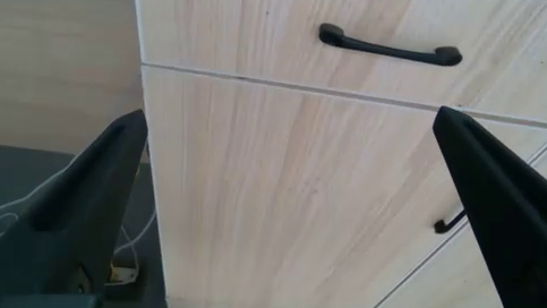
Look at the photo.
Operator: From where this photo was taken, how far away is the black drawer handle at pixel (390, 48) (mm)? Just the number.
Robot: 332
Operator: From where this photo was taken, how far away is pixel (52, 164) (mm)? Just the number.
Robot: 1175
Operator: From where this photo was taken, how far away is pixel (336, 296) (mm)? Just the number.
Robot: 879
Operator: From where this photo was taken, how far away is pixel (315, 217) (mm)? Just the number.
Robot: 591
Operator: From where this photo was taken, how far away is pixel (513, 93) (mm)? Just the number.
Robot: 393
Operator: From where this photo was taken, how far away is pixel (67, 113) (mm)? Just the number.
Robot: 1095
